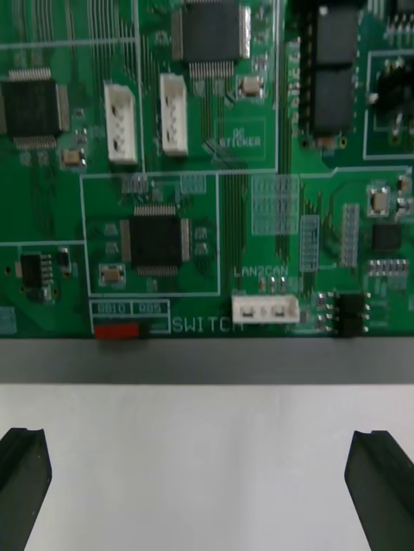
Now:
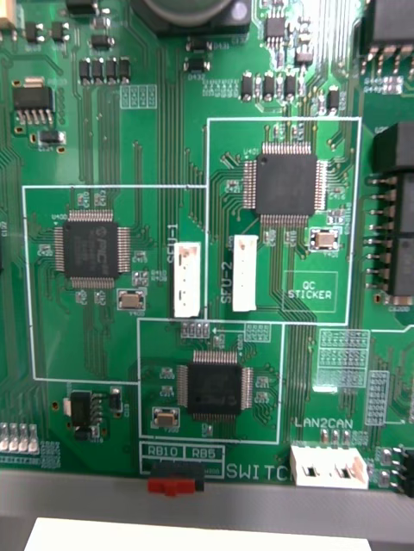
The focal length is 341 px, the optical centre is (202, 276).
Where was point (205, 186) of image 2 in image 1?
[136, 39]
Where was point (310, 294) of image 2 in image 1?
[240, 141]
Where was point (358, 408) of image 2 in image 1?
[292, 254]
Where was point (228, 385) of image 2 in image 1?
[168, 237]
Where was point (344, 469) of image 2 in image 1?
[281, 313]
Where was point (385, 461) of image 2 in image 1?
[320, 304]
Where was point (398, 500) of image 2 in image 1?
[334, 343]
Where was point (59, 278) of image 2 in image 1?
[3, 141]
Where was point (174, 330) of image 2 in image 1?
[115, 185]
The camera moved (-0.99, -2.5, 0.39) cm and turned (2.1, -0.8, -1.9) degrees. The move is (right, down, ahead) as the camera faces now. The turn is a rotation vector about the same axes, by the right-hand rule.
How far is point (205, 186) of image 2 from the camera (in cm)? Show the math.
In image 1: (136, 39)
Lens distortion: too large to triangulate
Depth by eye ≈ 5.7 cm
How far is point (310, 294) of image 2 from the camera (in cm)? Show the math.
In image 1: (240, 141)
Lens distortion: small
With the camera's turn undone = (240, 141) rotated by (-2.1, 0.8, 1.9) degrees = (248, 156)
Parallax in y = 156 − 294 = -138 px
Pixels from centre = 156 − 276 = -120 px
Depth = (focal length × move down − pixels from centre × move ahead) ÷ parallax = (341 × (-2.5) − (-120) × 0.39) ÷ (-138) = (-852.5 − (-46.8)) ÷ (-138) = -805.7 ÷ (-138) = 5.8 cm
